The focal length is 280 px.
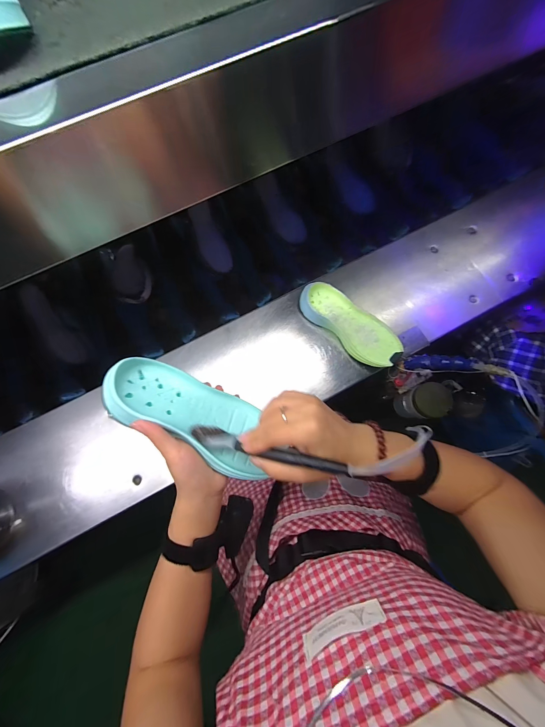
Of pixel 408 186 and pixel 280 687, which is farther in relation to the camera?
pixel 408 186

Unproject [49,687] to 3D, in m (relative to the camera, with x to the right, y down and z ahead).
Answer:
(-0.937, 1.361, 1.165)

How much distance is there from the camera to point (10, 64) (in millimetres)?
195

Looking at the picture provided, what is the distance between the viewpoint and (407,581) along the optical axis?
0.246 metres

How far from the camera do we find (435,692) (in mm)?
160

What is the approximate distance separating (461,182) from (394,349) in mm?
609

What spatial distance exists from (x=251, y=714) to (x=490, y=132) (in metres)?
1.276

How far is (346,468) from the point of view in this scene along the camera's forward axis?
22.4 centimetres

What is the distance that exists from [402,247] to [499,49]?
42.2 cm

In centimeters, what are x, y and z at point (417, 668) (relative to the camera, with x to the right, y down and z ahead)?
(9.0, 19.1, 17.3)

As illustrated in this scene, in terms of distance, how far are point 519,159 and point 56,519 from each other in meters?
1.450

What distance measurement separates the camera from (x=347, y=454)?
0.257 meters

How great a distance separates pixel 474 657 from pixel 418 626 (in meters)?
0.034

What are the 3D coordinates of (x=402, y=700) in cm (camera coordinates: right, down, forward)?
(7.7, 20.0, 16.4)

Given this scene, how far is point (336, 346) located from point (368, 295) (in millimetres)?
144

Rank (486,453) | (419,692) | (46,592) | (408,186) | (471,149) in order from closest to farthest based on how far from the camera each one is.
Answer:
(419,692)
(486,453)
(408,186)
(471,149)
(46,592)

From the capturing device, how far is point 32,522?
0.516m

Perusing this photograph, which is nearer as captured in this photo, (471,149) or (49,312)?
(49,312)

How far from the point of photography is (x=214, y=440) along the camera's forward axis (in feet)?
0.957

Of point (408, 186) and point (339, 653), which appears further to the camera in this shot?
point (408, 186)

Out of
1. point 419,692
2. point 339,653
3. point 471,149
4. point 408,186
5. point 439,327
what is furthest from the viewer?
point 471,149

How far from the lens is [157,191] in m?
0.454

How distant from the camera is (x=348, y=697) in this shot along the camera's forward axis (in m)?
0.175
